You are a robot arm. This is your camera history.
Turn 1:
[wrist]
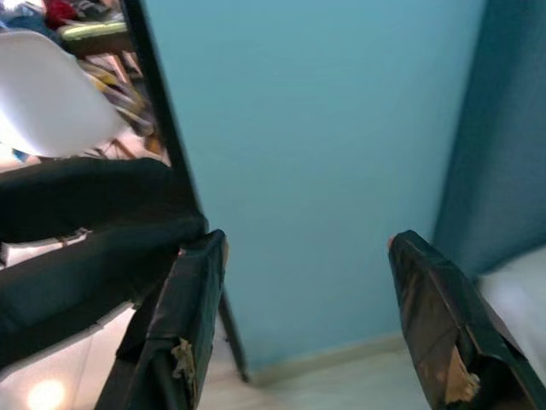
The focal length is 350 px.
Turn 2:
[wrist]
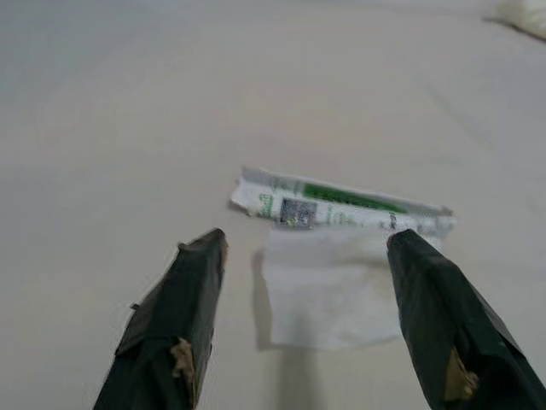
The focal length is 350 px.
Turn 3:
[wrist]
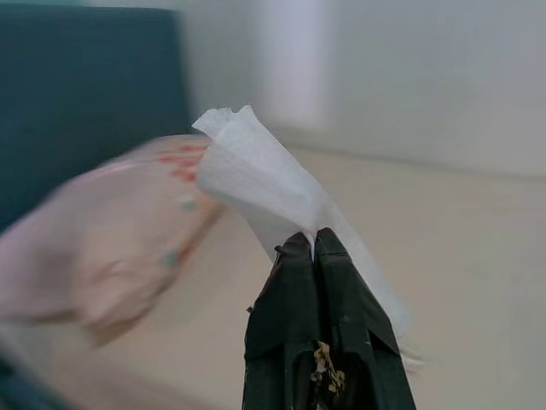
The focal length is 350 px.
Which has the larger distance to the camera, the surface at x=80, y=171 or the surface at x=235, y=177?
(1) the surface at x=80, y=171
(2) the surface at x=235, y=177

1

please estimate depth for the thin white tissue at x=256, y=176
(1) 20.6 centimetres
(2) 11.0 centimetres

2

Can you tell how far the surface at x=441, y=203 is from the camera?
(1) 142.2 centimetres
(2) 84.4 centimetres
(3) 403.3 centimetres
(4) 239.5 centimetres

2

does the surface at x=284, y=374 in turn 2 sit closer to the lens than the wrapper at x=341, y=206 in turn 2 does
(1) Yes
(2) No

1

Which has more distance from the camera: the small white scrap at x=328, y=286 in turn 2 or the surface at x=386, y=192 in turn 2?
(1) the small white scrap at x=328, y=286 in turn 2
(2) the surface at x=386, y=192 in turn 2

2

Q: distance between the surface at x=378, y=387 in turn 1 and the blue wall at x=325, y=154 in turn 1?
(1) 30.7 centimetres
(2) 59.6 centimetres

2

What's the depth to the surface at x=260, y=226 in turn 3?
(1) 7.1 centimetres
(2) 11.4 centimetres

2

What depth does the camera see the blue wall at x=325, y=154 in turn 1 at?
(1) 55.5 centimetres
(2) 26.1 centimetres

1

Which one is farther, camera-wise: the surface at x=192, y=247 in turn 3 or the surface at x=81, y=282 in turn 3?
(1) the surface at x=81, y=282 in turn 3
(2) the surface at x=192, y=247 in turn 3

2

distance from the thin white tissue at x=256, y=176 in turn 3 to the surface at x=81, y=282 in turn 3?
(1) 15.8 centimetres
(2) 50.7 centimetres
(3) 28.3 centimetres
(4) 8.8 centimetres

2

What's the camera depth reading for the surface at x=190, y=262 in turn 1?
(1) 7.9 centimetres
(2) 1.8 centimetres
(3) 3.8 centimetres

1

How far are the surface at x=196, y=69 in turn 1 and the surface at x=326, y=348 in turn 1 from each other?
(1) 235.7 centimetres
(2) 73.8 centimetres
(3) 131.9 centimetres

2

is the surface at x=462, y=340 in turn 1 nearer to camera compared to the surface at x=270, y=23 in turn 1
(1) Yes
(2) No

1

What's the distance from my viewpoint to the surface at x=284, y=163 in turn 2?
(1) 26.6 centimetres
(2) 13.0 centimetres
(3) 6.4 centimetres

1

